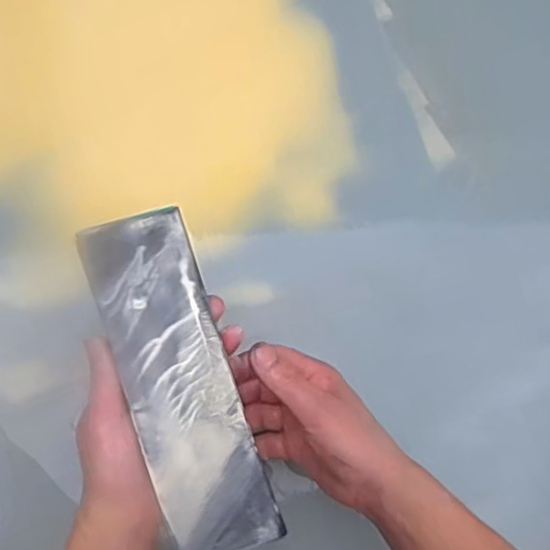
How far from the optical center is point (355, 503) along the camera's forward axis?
445 millimetres

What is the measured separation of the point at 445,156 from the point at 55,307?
37.9cm

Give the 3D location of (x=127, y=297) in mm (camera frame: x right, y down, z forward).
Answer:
(-97, 16, 419)

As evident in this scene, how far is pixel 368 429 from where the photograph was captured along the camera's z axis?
442 millimetres

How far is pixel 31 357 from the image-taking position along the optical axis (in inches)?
21.28

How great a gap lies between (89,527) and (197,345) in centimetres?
13.7

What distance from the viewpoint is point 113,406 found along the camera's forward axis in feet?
1.33

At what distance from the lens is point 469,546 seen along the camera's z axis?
0.42 metres

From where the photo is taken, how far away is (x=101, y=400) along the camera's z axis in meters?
0.41

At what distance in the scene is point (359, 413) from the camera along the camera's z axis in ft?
1.46

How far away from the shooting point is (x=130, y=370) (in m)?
0.41

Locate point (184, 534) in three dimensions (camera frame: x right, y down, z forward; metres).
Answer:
(-0.056, 0.164, 0.387)

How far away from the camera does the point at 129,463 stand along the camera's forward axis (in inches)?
15.61

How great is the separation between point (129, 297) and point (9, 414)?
19.5cm

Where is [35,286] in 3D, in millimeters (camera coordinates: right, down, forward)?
(-214, 11, 566)

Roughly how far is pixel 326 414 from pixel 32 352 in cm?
26.9
